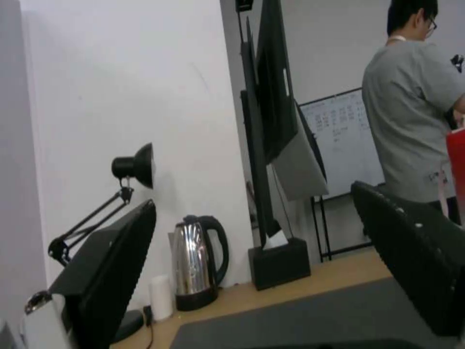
To fit around the cup at column 159, row 286, the fingers should spread 0.2 feet.
From the cup at column 159, row 286 to the whiteboard at column 336, row 119 it is 8.5 feet.
Between the cup at column 159, row 286 and the whiteboard, the one more in the foreground is the cup.
